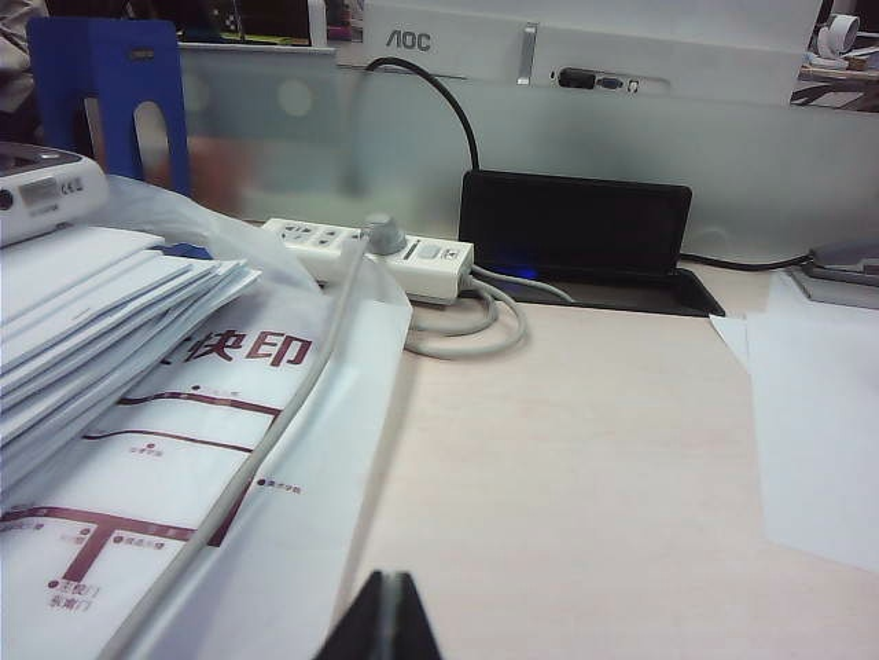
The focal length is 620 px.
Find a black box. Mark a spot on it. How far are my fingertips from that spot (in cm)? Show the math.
Where the fingertips would meet: pixel (390, 581), depth: about 9.5 cm
Black box: pixel (576, 228), depth: about 63.0 cm
Ahead = object depth - fingertip depth = 63.0 - 9.5 = 53.5 cm
Right of the fingertips: about 13.6 cm
Down from the fingertips: about -14.2 cm
Distance = sqrt(ahead^2 + right^2 + down^2) = sqrt(53.5^2 + 13.6^2 + (-14.2)^2) = 57.0 cm
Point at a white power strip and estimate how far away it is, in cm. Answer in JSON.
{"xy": [434, 277], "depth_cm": 50.7}
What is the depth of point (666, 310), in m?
0.562
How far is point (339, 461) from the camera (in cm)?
32.1
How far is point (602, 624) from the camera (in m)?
0.273
